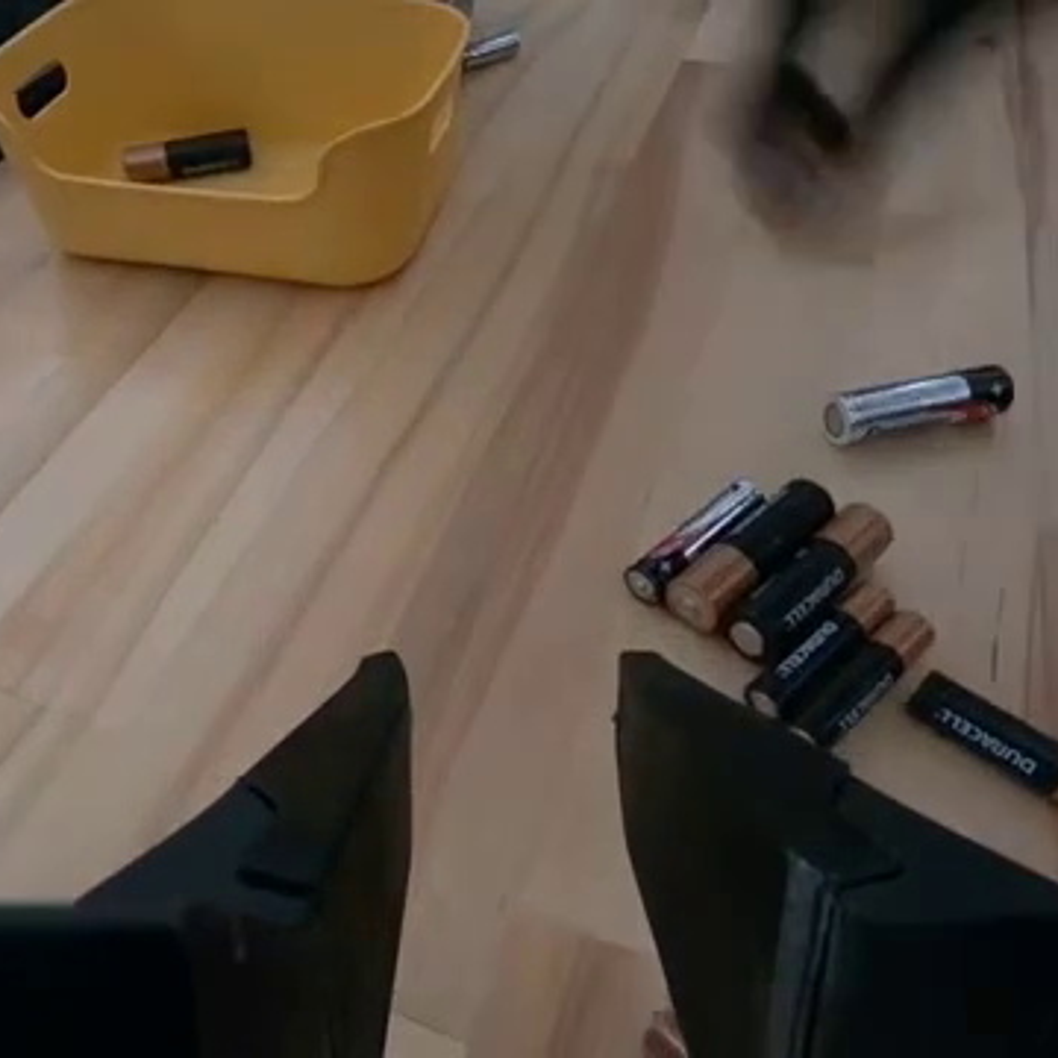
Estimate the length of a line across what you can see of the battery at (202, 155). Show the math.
Actual size ~ 4.8 cm
Edges: (124, 167), (249, 148)
Size in pixels = sqrt((249 - 124)**2 + (167 - 148)**2) = 126 px
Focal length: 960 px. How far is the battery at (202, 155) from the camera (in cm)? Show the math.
Distance from the camera = focal length * actual size / size in pixels = 960 * 4.8 / 126 = 36.6 cm
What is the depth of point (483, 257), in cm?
32.9
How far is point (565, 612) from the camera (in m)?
0.225
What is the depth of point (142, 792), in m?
0.199
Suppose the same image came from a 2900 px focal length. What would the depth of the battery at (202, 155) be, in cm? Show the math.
Distance from the camera = focal length * actual size / size in pixels = 2900 * 4.8 / 126 = 110.5 cm
